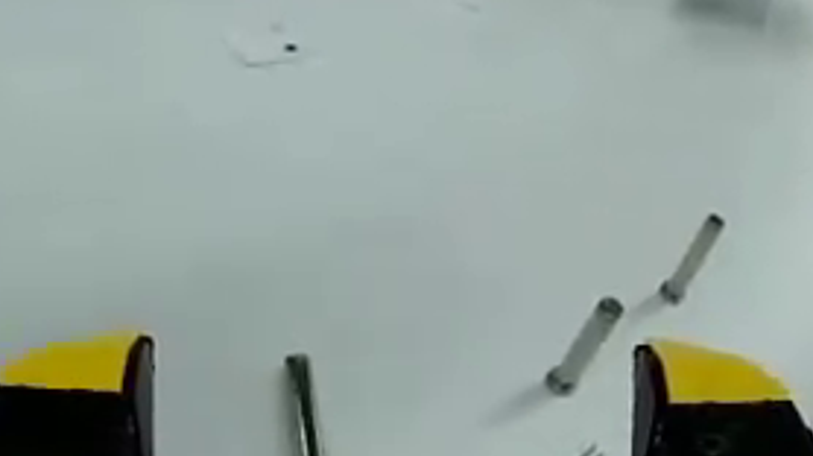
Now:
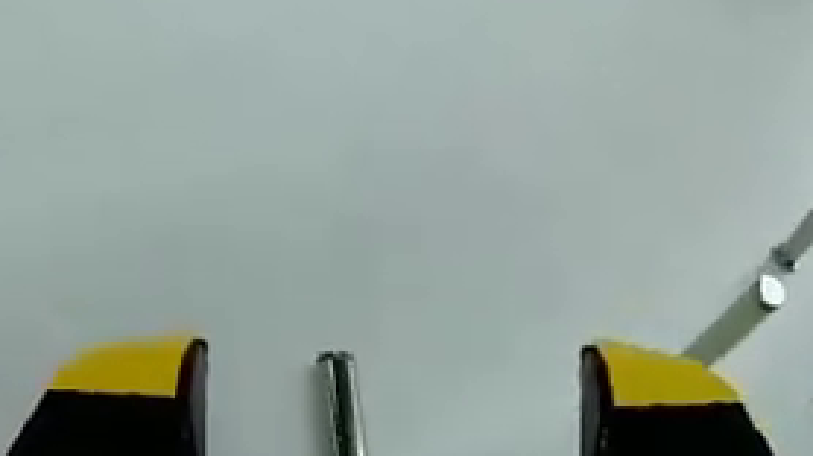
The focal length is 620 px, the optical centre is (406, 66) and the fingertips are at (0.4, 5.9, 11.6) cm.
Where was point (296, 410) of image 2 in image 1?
[269, 404]
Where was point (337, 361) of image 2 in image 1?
[300, 363]
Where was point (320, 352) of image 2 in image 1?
[285, 357]
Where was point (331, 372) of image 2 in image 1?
[296, 375]
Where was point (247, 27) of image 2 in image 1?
[234, 124]
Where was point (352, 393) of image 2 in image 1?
[312, 388]
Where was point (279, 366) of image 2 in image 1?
[253, 377]
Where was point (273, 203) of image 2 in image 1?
[253, 262]
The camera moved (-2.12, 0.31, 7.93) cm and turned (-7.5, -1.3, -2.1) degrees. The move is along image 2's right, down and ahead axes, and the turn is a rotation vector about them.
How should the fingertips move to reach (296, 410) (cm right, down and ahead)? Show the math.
Same point in image 1: (269, 404)
Lens distortion: too large to triangulate
Estimated depth ≈ 16.2 cm
Right of the camera ≈ -3.3 cm
Down from the camera ≈ 10.2 cm
From the fingertips = (right, down, depth) − fingertips = (-3.3, 10.2, 16.2) − (0.4, 5.9, 11.6) = (-3.7, 4.3, 4.6) cm
Would closing now pinch that exact spot? no
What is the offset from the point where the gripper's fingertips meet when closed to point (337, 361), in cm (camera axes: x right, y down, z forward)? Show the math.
Same point in image 1: (300, 363)
Lens distortion: too large to triangulate
Estimated depth ≈ 16.8 cm
Right of the camera ≈ -2.0 cm
Down from the camera ≈ 8.7 cm
From the fingertips = (right, down, depth) − fingertips = (-2.0, 8.7, 16.8) − (0.4, 5.9, 11.6) = (-2.4, 2.8, 5.2) cm
Would closing now pinch that exact spot? no
